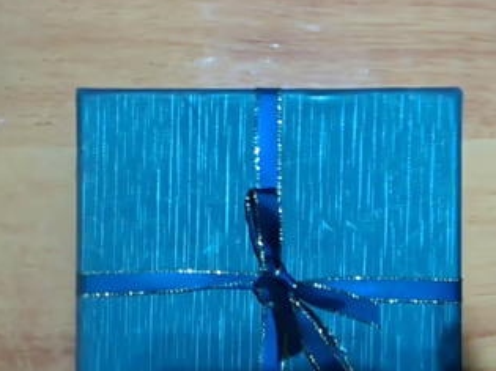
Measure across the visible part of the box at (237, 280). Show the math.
True span ~ 14.7 cm
Edge pixels: (79, 280), (458, 280)
Span in the image = 458 - 79 = 379 px
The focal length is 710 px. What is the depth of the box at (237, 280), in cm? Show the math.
Depth = focal length * true span / span in the image = 710 * 14.7 / 379 = 27.5 cm
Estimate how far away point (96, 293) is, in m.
0.278
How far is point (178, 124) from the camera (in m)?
0.278
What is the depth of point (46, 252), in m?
0.312
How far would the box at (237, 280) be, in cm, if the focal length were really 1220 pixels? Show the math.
Depth = focal length * true span / span in the image = 1220 * 14.7 / 379 = 47.3 cm
